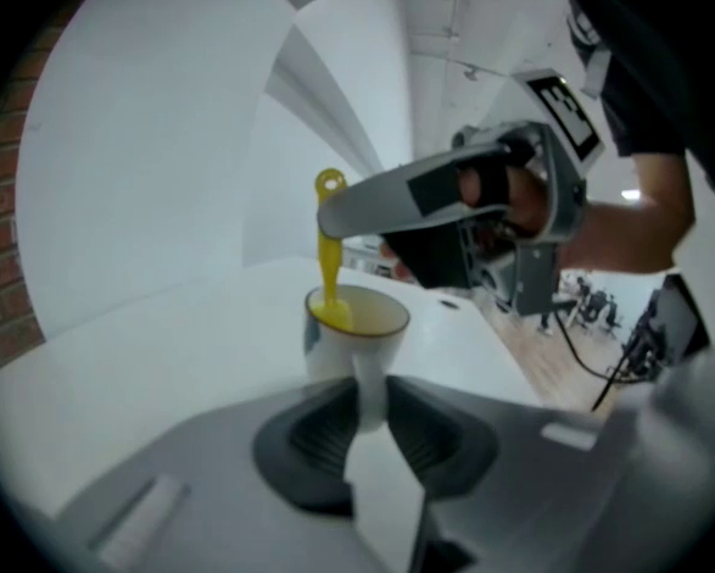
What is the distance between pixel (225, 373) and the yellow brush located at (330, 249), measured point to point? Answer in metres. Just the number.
0.15
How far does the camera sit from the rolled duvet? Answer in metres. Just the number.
not in the image
